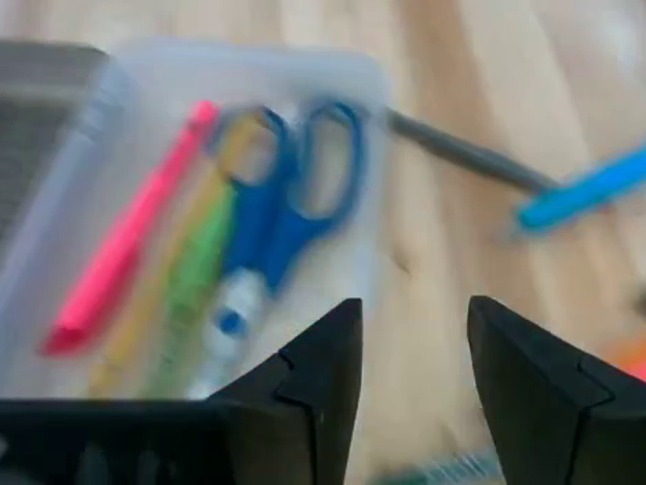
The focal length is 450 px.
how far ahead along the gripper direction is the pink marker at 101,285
0.067 m.
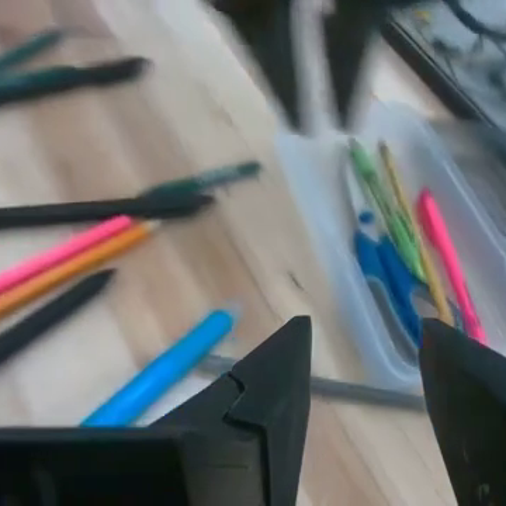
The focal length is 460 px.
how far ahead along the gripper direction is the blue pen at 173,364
0.079 m.
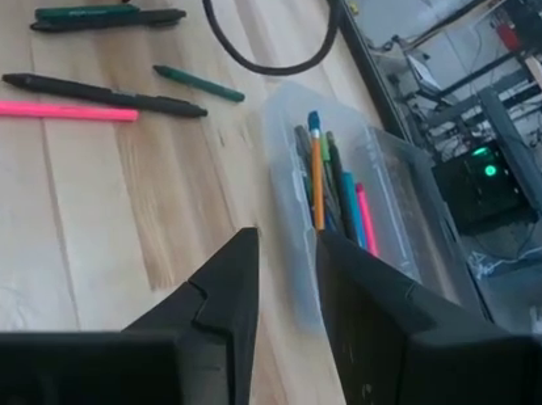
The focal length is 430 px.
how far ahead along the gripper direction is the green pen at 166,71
0.239 m.
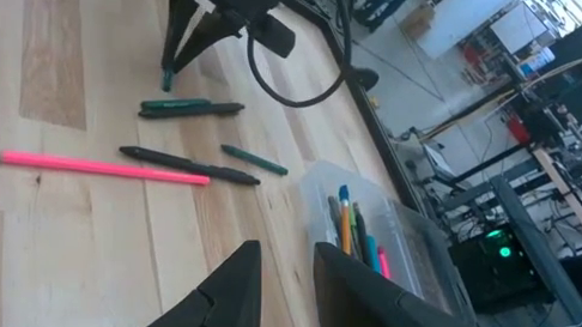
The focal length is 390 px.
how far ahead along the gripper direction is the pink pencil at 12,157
0.140 m.
